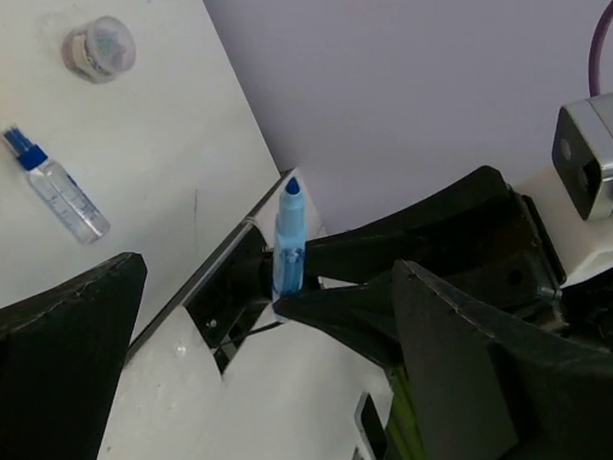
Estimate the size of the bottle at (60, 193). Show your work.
Real span ~ 12.8 cm
Edges: (8, 129), (97, 238)
Apparent span = sqrt((97 - 8)**2 + (238 - 129)**2) = 141 px
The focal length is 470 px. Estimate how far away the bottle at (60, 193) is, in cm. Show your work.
Depth = focal length * real span / apparent span = 470 * 12.8 / 141 = 42.7 cm
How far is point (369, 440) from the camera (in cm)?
94.1
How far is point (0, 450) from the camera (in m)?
0.077
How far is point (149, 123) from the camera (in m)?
0.594
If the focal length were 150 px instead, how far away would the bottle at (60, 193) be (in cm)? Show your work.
Depth = focal length * real span / apparent span = 150 * 12.8 / 141 = 13.6 cm
